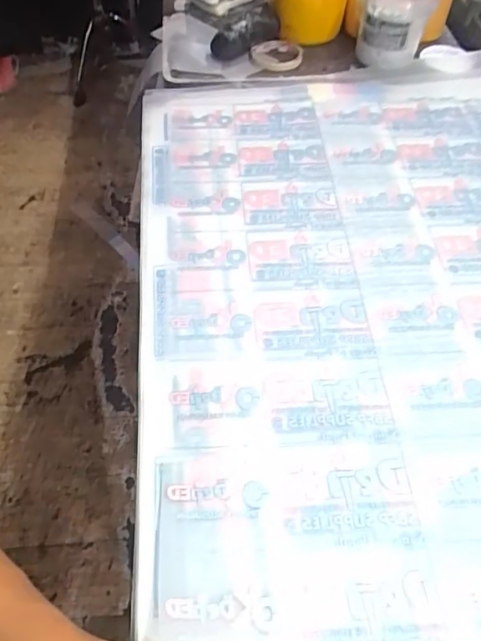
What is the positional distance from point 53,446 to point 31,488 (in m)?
0.112

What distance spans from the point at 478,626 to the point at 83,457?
1.083 m

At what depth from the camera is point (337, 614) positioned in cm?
44.2

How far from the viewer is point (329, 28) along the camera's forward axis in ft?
3.348

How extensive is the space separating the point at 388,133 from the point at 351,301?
35.6 centimetres

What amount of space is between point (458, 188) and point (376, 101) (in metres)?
0.239

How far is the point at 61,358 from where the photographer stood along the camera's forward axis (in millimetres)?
1523

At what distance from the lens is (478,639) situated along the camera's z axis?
0.437m

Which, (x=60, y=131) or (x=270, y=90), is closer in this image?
(x=270, y=90)

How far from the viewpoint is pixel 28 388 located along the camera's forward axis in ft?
4.876

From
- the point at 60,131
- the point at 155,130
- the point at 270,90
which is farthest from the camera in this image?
the point at 60,131

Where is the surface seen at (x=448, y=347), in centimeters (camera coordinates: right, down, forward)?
(23.3, 3.0, 60.7)

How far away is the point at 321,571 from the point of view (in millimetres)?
461

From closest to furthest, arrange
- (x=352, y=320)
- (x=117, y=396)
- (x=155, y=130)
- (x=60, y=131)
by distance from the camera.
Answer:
(x=352, y=320) < (x=155, y=130) < (x=117, y=396) < (x=60, y=131)

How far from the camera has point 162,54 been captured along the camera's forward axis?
1.023 metres

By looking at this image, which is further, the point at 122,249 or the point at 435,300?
the point at 122,249

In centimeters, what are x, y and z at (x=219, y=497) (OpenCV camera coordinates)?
(-2.0, 16.4, 49.7)

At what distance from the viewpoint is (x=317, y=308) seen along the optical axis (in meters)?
0.634

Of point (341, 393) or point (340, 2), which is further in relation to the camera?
point (340, 2)

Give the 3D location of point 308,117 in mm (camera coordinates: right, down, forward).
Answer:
(110, -330, 867)

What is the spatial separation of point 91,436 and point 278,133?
94.6 cm

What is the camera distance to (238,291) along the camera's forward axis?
64.6 centimetres

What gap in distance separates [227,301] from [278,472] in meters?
0.216
